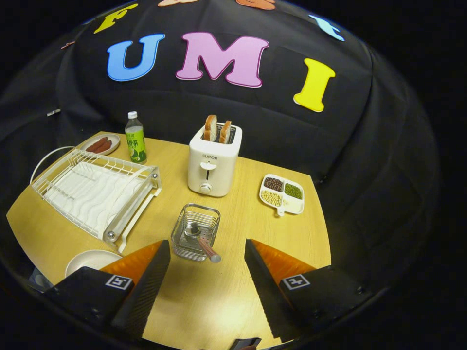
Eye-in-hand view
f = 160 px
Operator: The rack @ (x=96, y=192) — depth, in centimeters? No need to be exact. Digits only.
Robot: 34
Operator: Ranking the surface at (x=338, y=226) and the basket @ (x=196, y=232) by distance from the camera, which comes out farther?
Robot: surface at (x=338, y=226)
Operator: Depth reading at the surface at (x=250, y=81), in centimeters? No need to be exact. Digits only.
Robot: 53
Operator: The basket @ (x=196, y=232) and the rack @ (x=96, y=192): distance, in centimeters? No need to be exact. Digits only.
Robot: 34
